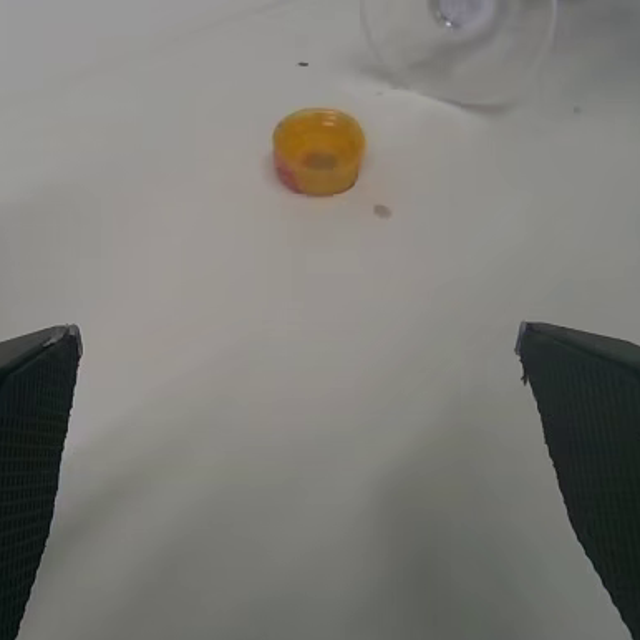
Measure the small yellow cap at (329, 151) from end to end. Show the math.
Physical size ≈ 2.8 cm
Edges: (274, 151), (363, 151)
Apparent size = 363 − 274 = 89 px
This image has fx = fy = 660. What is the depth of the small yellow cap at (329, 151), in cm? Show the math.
Distance = focal length × physical size ÷ apparent size = 660 × 2.8 ÷ 89 = 20.8 cm
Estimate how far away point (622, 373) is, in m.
0.077
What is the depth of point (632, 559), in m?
0.074
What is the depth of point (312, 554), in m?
0.124
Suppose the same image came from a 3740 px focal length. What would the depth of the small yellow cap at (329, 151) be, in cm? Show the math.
Distance = focal length × physical size ÷ apparent size = 3740 × 2.8 ÷ 89 = 117.7 cm
